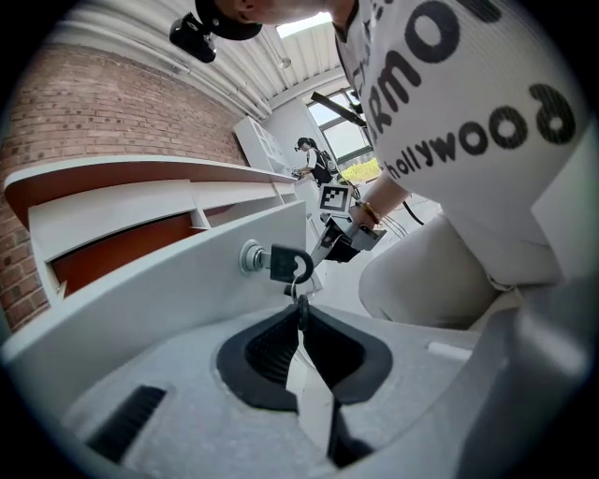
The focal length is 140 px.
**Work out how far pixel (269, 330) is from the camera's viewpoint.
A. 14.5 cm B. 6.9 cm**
B

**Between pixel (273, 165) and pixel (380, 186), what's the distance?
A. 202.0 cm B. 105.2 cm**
A

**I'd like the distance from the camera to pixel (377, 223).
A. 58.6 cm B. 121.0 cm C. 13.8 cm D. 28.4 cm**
D

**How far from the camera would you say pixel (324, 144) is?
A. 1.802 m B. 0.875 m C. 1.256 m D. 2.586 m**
D

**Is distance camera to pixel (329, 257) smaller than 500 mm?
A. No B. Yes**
B

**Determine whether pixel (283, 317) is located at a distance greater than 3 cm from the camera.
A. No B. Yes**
B

